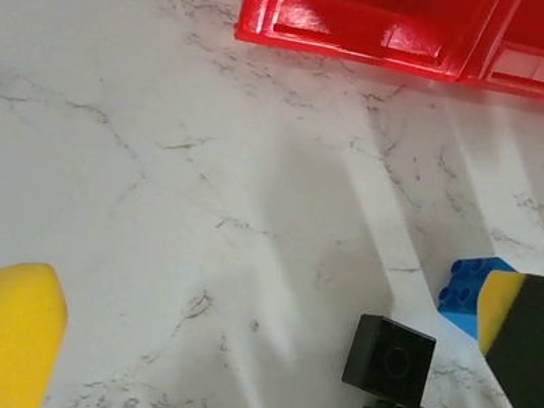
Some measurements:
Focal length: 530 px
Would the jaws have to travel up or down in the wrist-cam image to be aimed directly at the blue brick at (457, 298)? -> down
